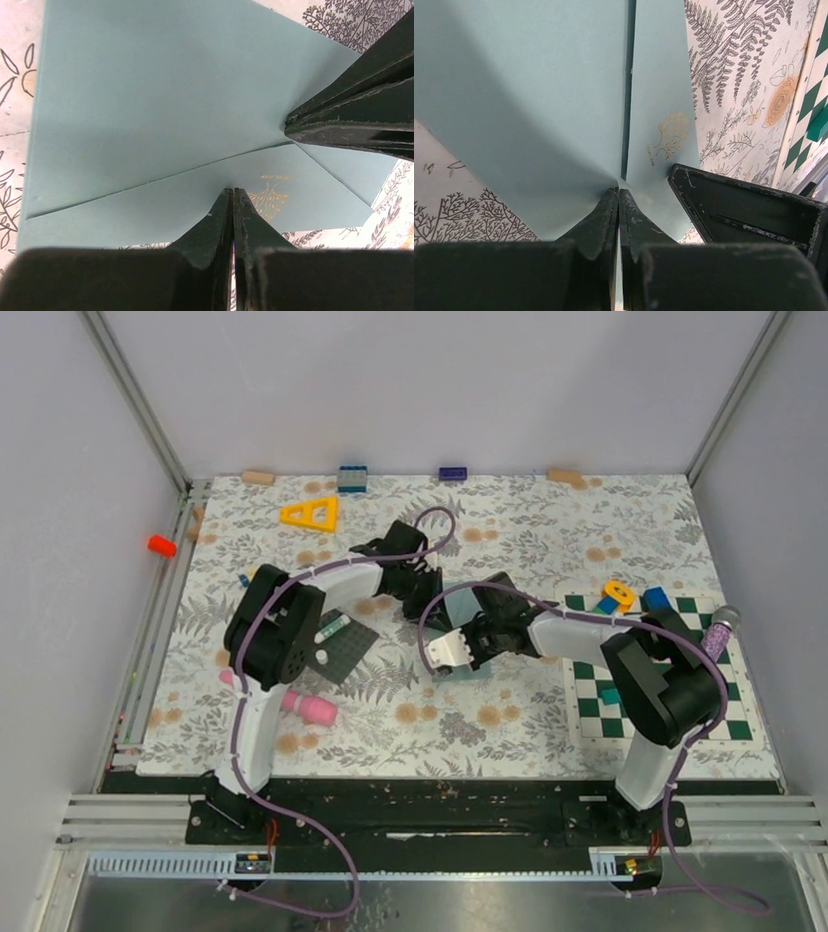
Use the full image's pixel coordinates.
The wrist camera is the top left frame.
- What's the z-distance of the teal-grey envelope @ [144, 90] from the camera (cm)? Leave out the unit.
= 11.1
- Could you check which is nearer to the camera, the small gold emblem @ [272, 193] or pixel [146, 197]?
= pixel [146, 197]
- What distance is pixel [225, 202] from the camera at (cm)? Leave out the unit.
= 11.9
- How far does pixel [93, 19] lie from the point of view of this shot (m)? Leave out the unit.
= 0.094
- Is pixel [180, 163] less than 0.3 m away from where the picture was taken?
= yes
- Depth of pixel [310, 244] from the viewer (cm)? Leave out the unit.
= 21.2
